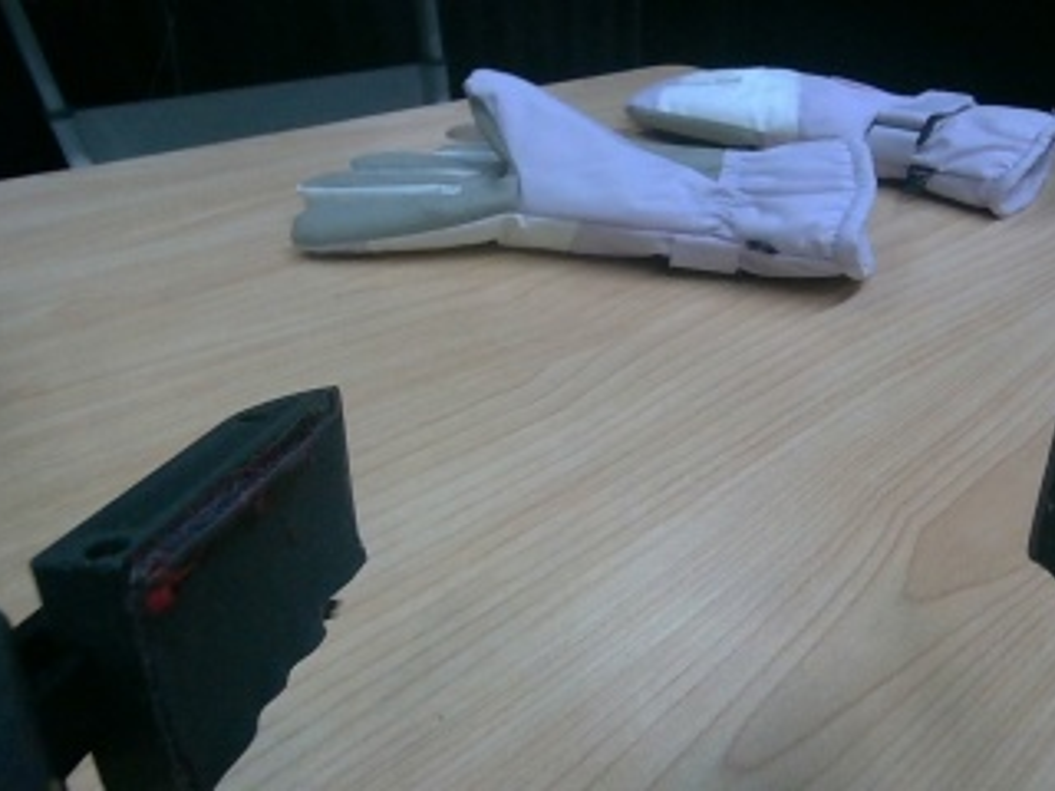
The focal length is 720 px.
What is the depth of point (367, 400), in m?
0.22
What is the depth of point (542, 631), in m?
0.15
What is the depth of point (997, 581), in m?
0.17
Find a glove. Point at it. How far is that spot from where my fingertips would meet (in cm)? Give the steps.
Where the fingertips would meet: pixel (691, 436), depth ≈ 11.2 cm
Glove: pixel (759, 212), depth ≈ 27.6 cm
Forward = object depth - fingertip depth = 27.6 - 11.2 = 16.4 cm
Right of the fingertips ≈ 4.2 cm
Down from the fingertips ≈ -7.7 cm
Distance = √(forward² + right² + down²) = √(16.4² + 4.2² + (-7.7)²) = 18.6 cm
